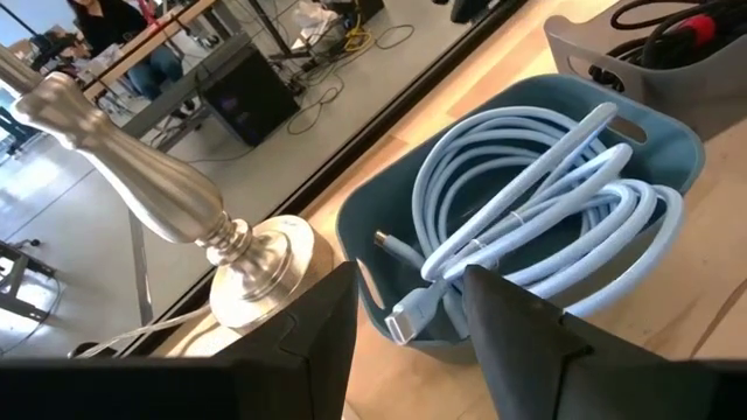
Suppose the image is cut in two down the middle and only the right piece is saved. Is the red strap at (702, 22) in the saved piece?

yes

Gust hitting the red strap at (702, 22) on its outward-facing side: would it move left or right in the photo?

left

